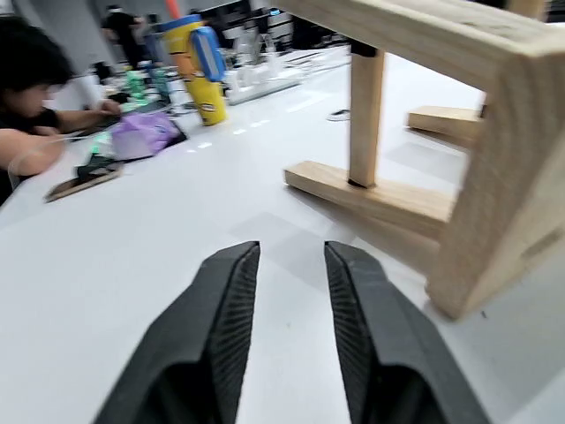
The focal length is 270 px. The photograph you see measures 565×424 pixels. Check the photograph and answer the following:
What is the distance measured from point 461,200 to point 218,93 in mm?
578

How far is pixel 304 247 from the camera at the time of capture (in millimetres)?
213

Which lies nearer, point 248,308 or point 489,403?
point 248,308

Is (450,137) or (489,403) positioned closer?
(489,403)

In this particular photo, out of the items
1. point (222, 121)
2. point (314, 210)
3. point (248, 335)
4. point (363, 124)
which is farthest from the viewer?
point (222, 121)

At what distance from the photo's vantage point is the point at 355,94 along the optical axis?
0.616 feet

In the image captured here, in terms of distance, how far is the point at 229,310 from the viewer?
0.065 m

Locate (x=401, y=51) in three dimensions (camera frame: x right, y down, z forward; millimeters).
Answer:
(49, -78, 117)

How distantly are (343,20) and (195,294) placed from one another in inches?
5.88

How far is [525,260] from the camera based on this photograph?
5.63 inches

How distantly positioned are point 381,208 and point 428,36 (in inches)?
4.60

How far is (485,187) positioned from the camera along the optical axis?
0.349 feet

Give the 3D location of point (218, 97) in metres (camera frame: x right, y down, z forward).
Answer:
(-0.149, -0.286, 0.572)

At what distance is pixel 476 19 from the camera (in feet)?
0.329

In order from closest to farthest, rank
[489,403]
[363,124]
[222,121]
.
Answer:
[489,403]
[363,124]
[222,121]

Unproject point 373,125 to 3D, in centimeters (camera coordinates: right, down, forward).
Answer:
(6.1, -7.6, 19.3)

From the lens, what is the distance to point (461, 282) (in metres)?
0.137

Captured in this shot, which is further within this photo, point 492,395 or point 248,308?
point 492,395

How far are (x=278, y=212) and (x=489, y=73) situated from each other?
0.628 feet

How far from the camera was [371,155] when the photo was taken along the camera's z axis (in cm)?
20.5

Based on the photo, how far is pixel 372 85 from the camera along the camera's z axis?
17.8 centimetres

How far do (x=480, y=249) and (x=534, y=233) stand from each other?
0.030m

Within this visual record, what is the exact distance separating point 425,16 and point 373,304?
11.6cm
